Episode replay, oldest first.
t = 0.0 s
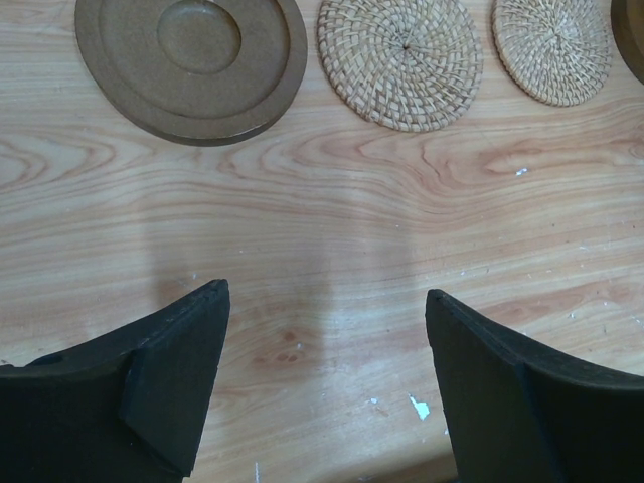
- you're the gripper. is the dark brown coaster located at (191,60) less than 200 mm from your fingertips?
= Yes
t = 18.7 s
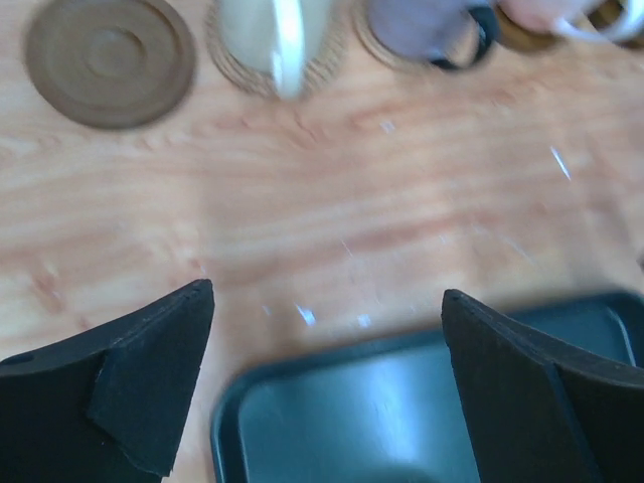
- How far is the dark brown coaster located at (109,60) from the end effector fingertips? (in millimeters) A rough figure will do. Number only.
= 246
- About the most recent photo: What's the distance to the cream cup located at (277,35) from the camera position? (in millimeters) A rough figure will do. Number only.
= 225
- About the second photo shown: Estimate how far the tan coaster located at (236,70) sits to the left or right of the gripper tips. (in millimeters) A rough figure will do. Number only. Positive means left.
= 71
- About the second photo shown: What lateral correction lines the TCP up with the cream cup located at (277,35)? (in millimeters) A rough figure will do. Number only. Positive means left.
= 32
